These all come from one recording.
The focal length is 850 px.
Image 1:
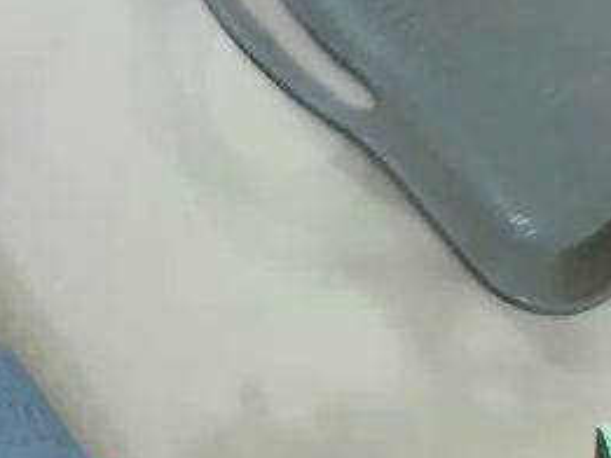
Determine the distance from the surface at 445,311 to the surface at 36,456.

~14.9 cm

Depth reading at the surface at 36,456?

~26.7 cm

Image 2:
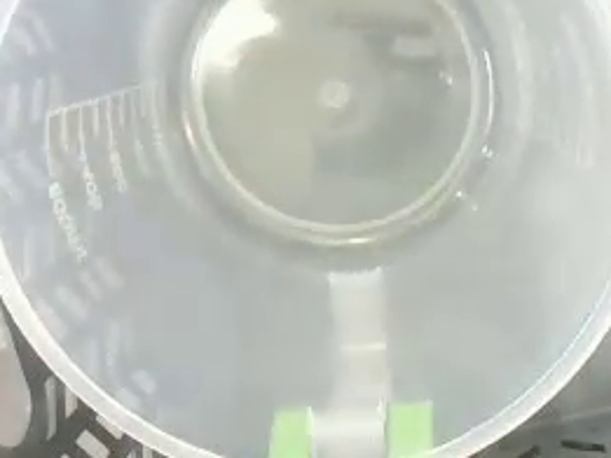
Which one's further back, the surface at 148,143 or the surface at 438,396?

the surface at 148,143

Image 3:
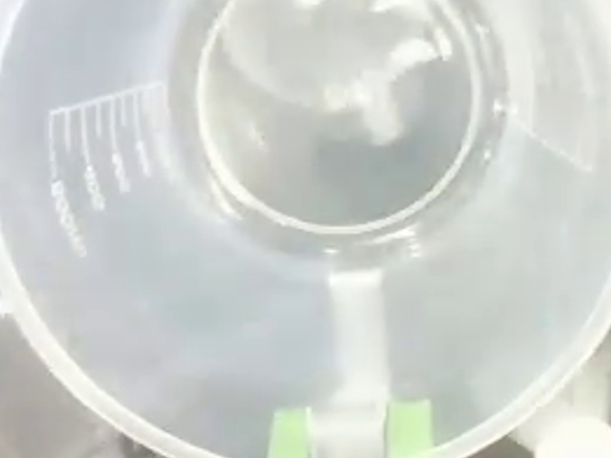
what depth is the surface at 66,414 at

~148.6 cm

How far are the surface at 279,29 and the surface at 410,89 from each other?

~3.2 cm

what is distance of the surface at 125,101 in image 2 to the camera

~16.8 cm

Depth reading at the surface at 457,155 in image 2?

~20.1 cm

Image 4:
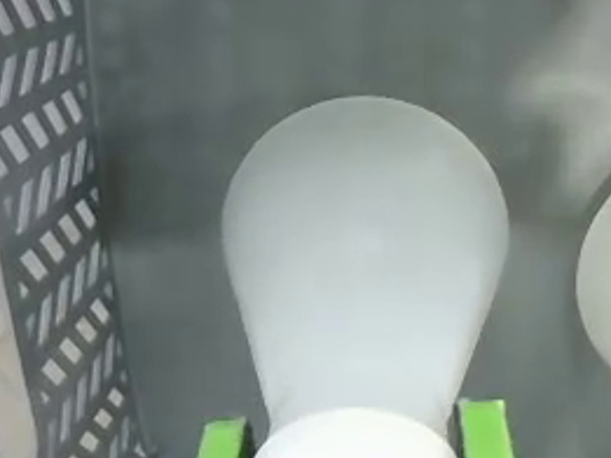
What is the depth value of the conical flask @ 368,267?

~17.3 cm

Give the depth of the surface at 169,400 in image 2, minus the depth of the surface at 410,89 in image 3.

-5.5 cm

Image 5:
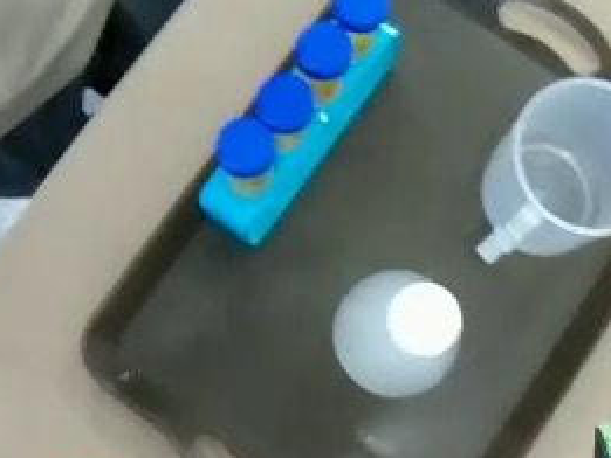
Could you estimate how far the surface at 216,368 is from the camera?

~56.8 cm

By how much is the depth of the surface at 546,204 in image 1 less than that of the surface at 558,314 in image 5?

28.2 cm

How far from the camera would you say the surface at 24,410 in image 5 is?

~56.6 cm

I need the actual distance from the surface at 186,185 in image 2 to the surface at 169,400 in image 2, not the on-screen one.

~7.1 cm

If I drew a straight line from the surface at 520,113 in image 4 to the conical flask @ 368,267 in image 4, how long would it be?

~9.5 cm

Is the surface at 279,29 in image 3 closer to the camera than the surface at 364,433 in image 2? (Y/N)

N

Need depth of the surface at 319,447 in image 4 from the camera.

~12.7 cm

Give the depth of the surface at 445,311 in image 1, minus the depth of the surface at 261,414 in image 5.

-26.6 cm

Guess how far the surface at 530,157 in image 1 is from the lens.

~29.4 cm

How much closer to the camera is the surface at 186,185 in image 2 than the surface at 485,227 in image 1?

9.1 cm

